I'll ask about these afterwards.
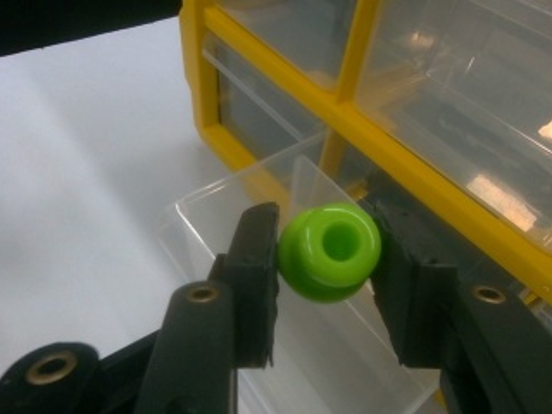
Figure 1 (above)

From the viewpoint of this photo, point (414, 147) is 17.0 cm away.
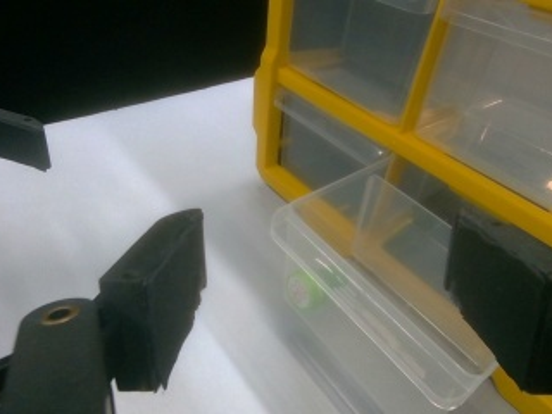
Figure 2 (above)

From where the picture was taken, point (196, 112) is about 47.6 cm away.
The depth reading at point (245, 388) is 22.7 cm.
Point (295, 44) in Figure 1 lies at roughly 19.6 cm from the camera.
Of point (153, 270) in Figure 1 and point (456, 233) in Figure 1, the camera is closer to point (456, 233) in Figure 1.
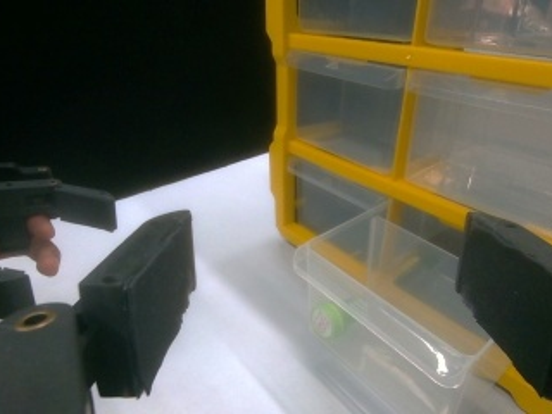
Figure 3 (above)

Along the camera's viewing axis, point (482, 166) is 23.4 cm out.
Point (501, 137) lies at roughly 21.9 cm from the camera.
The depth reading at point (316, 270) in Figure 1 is 8.1 cm.
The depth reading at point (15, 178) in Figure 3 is 24.8 cm.
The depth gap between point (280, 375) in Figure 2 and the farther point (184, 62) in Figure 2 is 27.0 cm.
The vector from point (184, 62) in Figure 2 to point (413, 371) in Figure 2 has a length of 47.7 cm.
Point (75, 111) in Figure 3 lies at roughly 46.1 cm from the camera.
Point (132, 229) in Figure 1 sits 27.4 cm from the camera.
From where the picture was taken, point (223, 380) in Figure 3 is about 27.5 cm away.
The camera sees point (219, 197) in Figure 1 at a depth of 17.4 cm.
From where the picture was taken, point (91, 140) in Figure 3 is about 48.6 cm away.
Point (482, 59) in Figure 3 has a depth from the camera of 20.6 cm.
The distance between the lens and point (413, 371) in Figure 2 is 14.4 cm.
